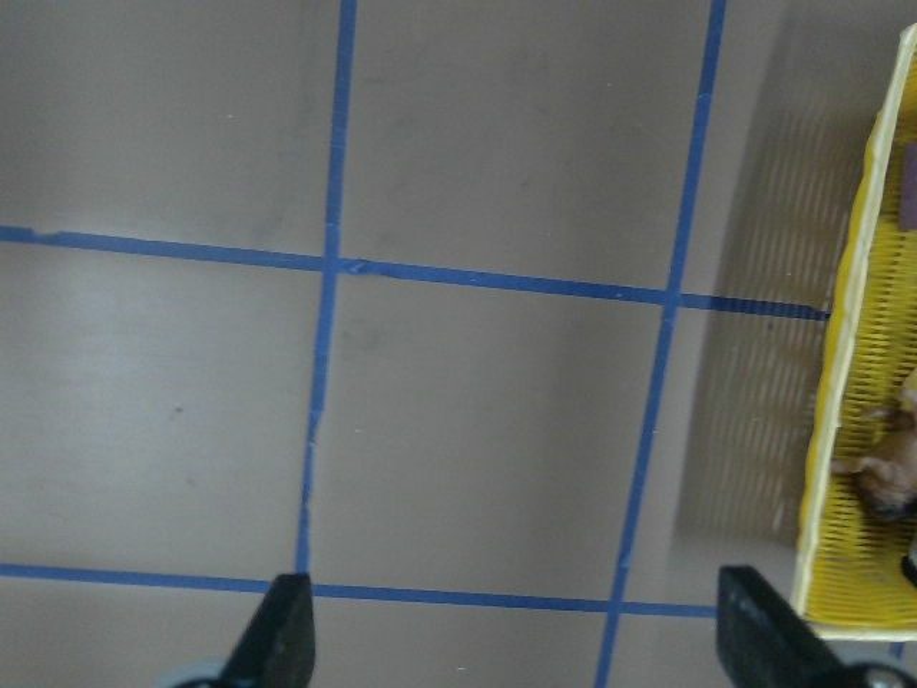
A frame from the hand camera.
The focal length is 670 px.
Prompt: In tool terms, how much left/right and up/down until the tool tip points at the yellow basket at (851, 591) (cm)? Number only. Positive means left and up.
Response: -27.1, -15.7

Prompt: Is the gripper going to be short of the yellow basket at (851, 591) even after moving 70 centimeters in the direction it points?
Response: No

